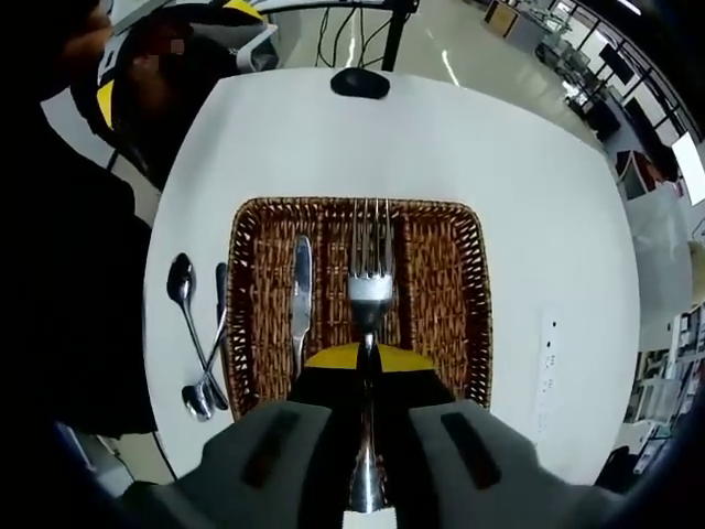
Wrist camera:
From where this photo was taken, how far away is the silver knife @ (300, 295)? [m] A rough figure will do. Reply in plain English.
Answer:
Depth: 0.23 meters.
how far is the white counter @ (529, 198) from the brown woven wicker tray @ (468, 298) in real life
[m] A rough figure will do. Reply in plain English.
Answer:
Straight line: 0.22 meters.
Give me the range from the camera to the silver metal fork @ (370, 265). [m] A rough figure will do. Reply in plain English.
Answer:
Close to 0.14 meters.
What's the z-distance of the brown woven wicker tray @ (468, 298) from the camera? [m] A rough figure will do. Reply in plain English.
Answer:
Approximately 0.24 meters.
